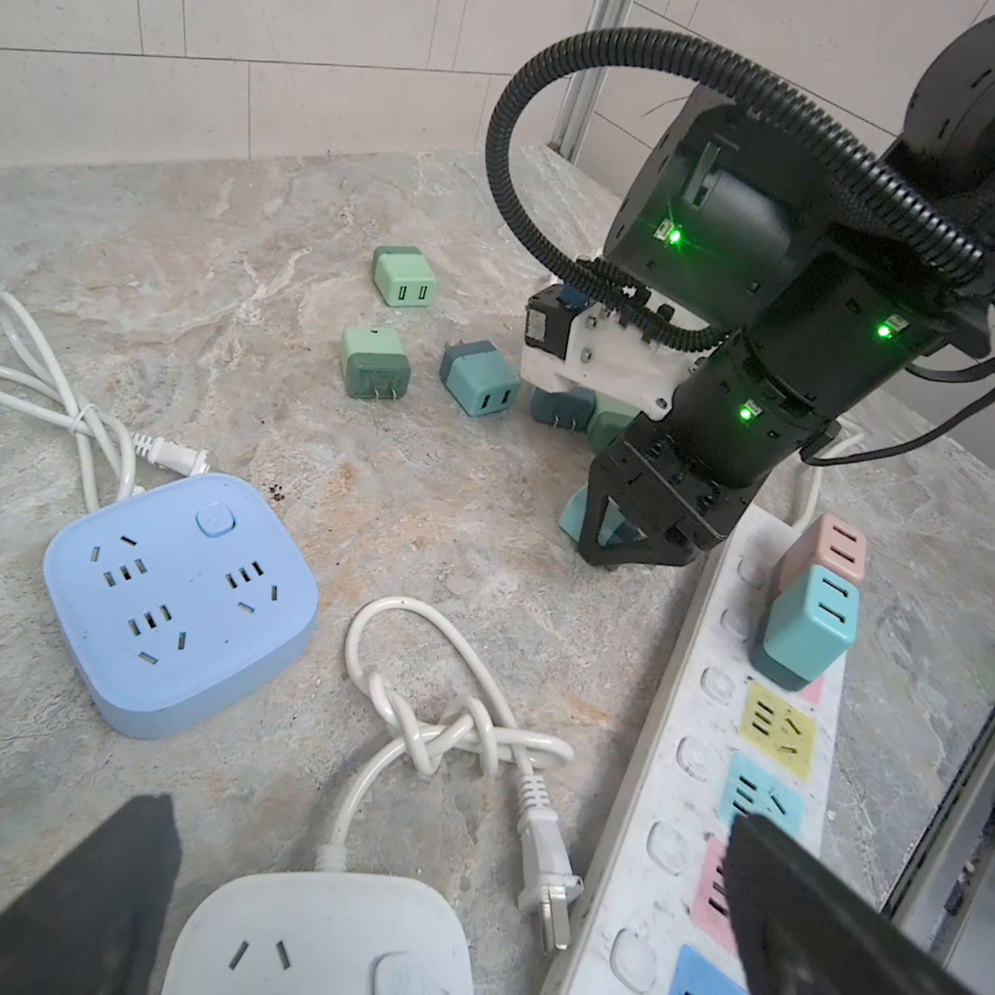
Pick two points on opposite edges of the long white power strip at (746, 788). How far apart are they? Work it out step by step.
Real span ≈ 8.5 cm
Edges: (636, 746), (823, 818)
Span in pixels = sqrt((823 - 636)^2 + (818 - 746)^2) = 200 px
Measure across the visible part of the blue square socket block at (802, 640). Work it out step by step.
Real span ≈ 5.8 cm
Edges: (778, 683), (839, 576)
Span in pixels = sqrt((839 - 778)^2 + (683 - 576)^2) = 123 px
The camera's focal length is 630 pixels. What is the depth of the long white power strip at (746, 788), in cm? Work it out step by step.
Distance from the camera = focal length * real span / span in pixels = 630 * 8.5 / 200 = 26.8 cm
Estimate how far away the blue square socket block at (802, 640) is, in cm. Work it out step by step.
Distance from the camera = focal length * real span / span in pixels = 630 * 5.8 / 123 = 29.7 cm
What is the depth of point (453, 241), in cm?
61.6
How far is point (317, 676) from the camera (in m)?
0.296
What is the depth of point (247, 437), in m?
0.384
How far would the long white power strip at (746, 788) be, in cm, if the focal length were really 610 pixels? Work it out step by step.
Distance from the camera = focal length * real span / span in pixels = 610 * 8.5 / 200 = 25.9 cm
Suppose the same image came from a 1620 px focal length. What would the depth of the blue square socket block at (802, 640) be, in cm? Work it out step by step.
Distance from the camera = focal length * real span / span in pixels = 1620 * 5.8 / 123 = 76.4 cm
